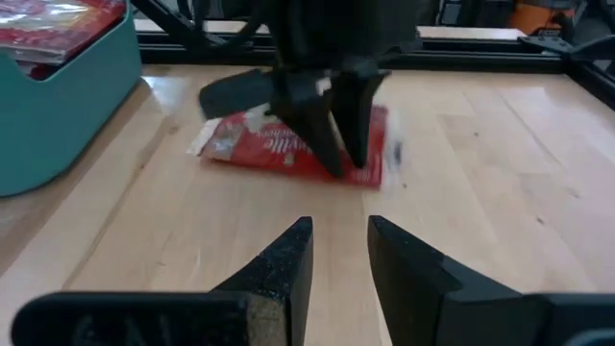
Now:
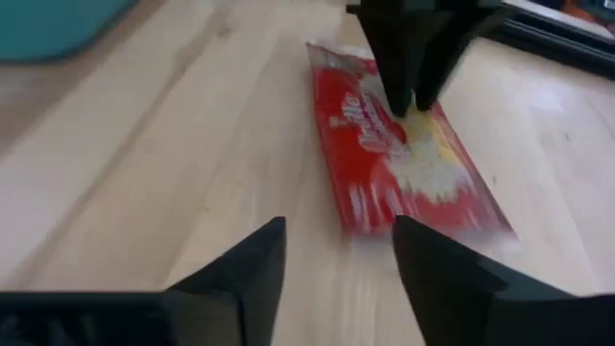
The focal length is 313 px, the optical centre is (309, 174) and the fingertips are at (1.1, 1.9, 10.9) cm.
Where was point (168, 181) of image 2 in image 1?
[132, 252]
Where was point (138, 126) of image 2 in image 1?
[109, 218]
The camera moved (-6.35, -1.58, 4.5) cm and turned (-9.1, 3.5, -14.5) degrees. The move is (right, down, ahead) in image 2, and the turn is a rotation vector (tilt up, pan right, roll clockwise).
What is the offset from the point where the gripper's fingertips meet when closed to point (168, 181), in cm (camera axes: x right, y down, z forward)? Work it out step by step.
Same point in image 1: (132, 252)
Lens distortion: small
Corrected for the turn = (132, 252) rotated by (9.1, -3.5, 14.5) degrees = (101, 153)
Parallax in x = 101 - 168 = -67 px
Pixels from centre = 101 - 309 = -208 px
Depth = (focal length × move right - pixels from centre × move ahead) / parallax = (313 × (-6.35) - (-208) × 4.5) / (-67) = (-1987.55 - (-936)) / (-67) = -1051.55 / (-67) = 15.7 cm
Right of the camera = (x - centre x) × depth / focal length = (168 - 309) × 15.7 / 313 = -7.1 cm
Down from the camera = (y - centre y) × depth / focal length = (181 - 174) × 15.7 / 313 = 0.4 cm
From the fingertips = (right, down, depth) - fingertips = (-7.1, 0.4, 15.7) - (1.1, 1.9, 10.9) = (-8.2, -1.5, 4.8) cm
If I closed now, would that point be between the fingertips? no
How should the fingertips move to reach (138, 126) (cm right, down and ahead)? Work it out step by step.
Same point in image 1: (109, 218)
Lens distortion: small
Corrected for the turn = (109, 218) rotated by (9.1, -3.5, 14.5) degrees = (82, 113)
Parallax in x = 82 - 138 = -56 px
Pixels from centre = 82 - 309 = -227 px
Depth = (focal length × move right - pixels from centre × move ahead) / parallax = (313 × (-6.35) - (-227) × 4.5) / (-56) = (-1987.55 - (-1021.5)) / (-56) = -966.05 / (-56) = 17.3 cm
Right of the camera = (x - centre x) × depth / focal length = (138 - 309) × 17.3 / 313 = -9.5 cm
Down from the camera = (y - centre y) × depth / focal length = (126 - 174) × 17.3 / 313 = -2.7 cm
From the fingertips = (right, down, depth) - fingertips = (-9.5, -2.7, 17.3) - (1.1, 1.9, 10.9) = (-10.6, -4.6, 6.4) cm
If I closed now, would that point be between the fingertips? no
